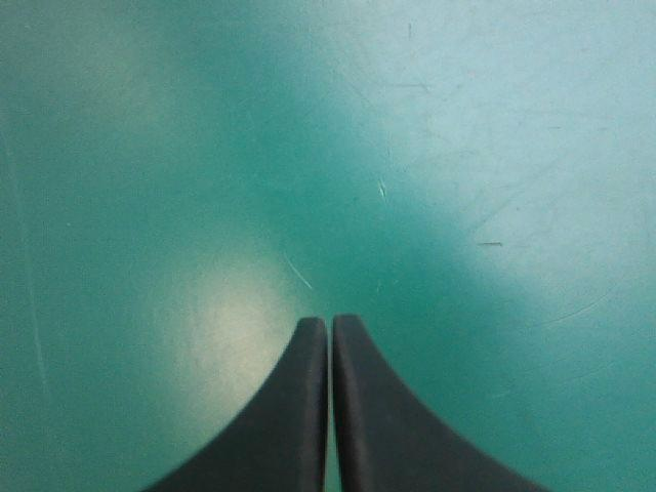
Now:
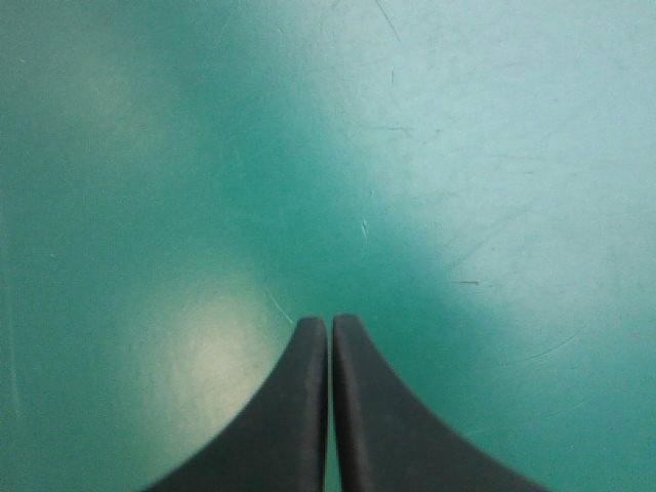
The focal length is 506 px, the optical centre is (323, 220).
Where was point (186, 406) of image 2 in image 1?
[208, 372]
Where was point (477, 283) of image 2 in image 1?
[500, 244]
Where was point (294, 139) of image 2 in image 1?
[308, 100]
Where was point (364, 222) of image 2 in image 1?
[382, 185]
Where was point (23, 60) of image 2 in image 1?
[27, 27]
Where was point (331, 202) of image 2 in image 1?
[348, 165]
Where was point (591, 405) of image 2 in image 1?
[620, 365]
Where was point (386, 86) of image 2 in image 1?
[404, 40]
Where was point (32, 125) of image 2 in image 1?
[40, 94]
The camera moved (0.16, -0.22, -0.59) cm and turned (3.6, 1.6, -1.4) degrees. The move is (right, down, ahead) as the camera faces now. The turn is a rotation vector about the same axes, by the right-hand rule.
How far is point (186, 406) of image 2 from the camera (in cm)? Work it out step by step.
In image 1: (208, 372)
Lens distortion: small
With the camera's turn undone = (208, 372) rotated by (-3.6, -1.6, 1.4) degrees = (186, 405)
Disparity in y = 405 - 406 = -1 px, too small to triangulate
Estimated depth ~ 25.0 cm
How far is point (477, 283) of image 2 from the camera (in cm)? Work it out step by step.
In image 1: (500, 244)
Lens distortion: small
With the camera's turn undone = (500, 244) rotated by (-3.6, -1.6, 1.4) degrees = (484, 280)
Disparity in x = 484 - 477 = 7 px, too small to triangulate
Estimated depth ~ 22.9 cm
